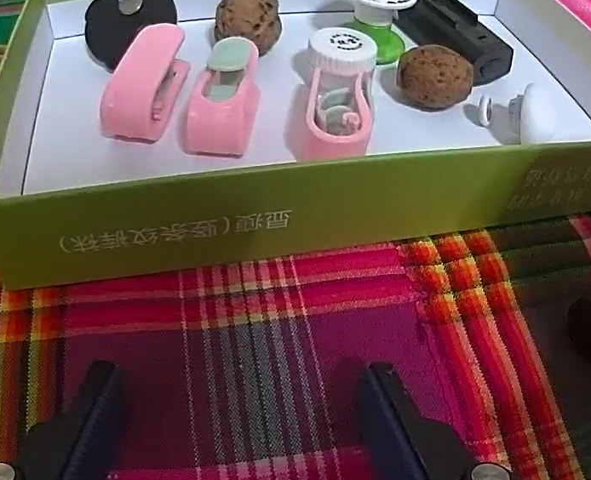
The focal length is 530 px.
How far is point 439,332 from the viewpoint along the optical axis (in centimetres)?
13.7

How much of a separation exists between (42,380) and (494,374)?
118 mm

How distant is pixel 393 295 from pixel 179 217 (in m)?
0.062

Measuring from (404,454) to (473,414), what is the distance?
0.045 metres

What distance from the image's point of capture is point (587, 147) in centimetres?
14.0

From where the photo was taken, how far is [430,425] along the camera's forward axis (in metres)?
0.092

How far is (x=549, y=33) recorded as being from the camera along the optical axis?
0.223 m

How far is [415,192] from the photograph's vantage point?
0.136 m

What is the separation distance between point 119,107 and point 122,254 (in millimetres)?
55

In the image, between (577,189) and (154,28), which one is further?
(154,28)

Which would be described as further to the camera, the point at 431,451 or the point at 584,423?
the point at 584,423

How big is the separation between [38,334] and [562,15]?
25.1 cm

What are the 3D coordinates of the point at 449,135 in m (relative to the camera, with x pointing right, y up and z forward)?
(0.058, 0.039, 0.189)

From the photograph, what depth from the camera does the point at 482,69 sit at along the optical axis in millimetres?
206

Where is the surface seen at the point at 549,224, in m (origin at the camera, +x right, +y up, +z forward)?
(0.087, 0.005, 0.164)

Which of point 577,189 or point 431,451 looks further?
point 577,189

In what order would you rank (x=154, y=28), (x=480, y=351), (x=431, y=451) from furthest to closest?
(x=154, y=28), (x=480, y=351), (x=431, y=451)

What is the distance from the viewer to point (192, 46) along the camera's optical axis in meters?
0.213

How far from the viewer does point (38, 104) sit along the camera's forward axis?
7.22 inches

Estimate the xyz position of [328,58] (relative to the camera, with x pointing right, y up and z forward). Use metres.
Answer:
(0.013, 0.066, 0.182)

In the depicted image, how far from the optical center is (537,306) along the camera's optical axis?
0.145 metres

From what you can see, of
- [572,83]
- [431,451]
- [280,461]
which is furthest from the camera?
[572,83]

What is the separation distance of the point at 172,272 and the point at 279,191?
0.040 meters
